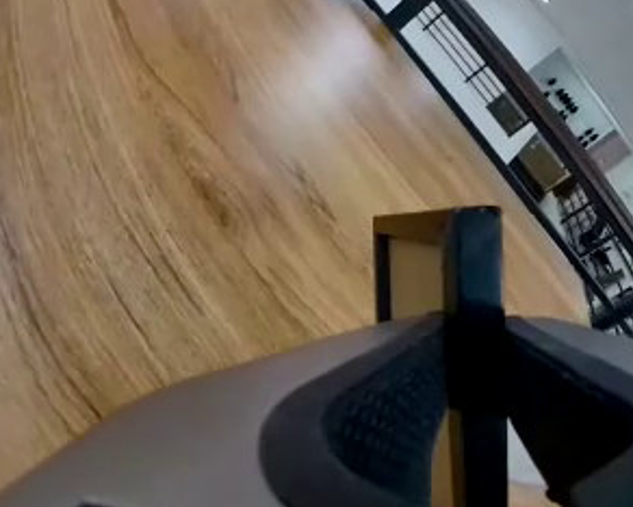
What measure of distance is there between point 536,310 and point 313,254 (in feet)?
1.353

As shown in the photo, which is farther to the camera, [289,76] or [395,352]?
[289,76]

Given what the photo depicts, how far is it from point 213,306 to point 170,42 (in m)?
0.231

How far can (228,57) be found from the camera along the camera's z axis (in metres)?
0.316

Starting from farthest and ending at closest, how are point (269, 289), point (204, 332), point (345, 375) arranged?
point (269, 289) → point (204, 332) → point (345, 375)

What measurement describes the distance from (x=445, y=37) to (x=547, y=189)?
11.178 feet

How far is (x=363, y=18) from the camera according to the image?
0.652m

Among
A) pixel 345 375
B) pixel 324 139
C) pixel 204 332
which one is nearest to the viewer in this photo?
pixel 345 375

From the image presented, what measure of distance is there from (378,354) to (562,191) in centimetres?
612.6

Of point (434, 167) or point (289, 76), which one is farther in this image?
point (434, 167)

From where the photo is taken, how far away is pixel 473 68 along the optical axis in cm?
462.2

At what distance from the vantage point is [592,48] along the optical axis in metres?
3.097

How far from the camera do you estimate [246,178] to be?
0.891 ft

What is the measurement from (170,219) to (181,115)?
0.295 ft

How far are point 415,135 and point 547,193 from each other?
5716mm

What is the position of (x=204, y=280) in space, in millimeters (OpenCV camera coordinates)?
(-68, 17, 219)

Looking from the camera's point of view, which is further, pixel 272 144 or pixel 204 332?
pixel 272 144

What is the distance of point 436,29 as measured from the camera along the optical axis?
15.108 ft

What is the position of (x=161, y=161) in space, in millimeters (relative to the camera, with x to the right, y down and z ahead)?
(-109, -57, 233)

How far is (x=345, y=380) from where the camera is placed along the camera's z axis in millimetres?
80

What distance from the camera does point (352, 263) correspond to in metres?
0.298

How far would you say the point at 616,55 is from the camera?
289.1cm

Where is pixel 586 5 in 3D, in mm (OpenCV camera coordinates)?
(3775, -3698, 2768)
